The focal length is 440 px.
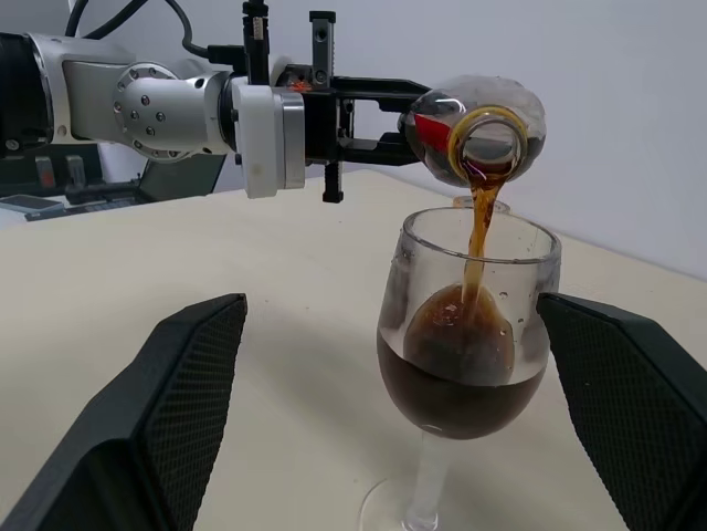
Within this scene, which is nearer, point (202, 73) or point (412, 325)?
point (412, 325)

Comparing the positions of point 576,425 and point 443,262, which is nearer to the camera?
point 576,425

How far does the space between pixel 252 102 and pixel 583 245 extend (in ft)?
1.630

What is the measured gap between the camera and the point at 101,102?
0.778 ft

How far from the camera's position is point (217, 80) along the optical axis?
233 mm

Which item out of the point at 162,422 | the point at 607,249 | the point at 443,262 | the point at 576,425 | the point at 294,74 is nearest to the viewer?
the point at 162,422

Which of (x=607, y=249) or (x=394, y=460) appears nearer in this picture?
(x=394, y=460)

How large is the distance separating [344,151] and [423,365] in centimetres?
12.9

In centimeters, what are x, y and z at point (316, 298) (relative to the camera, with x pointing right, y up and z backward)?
(-2.9, -2.9, -40.5)

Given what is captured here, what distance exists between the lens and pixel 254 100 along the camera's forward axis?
19.3 cm

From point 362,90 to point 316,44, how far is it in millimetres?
31

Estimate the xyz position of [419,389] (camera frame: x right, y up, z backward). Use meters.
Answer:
(0.026, -0.045, -0.158)

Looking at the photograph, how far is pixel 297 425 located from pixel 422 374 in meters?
0.137

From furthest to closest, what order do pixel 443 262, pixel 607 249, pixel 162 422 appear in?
pixel 607 249 → pixel 443 262 → pixel 162 422

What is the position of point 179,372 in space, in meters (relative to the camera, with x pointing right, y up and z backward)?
(-0.025, -0.016, -0.066)

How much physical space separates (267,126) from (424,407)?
0.451 ft

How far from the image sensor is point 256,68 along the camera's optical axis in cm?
20.1

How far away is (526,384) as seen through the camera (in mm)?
151

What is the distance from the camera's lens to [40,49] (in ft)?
0.729

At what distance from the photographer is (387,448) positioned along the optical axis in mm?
252

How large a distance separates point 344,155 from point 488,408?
14.6 cm

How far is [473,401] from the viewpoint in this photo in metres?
0.150

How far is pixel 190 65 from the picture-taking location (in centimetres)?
23.8
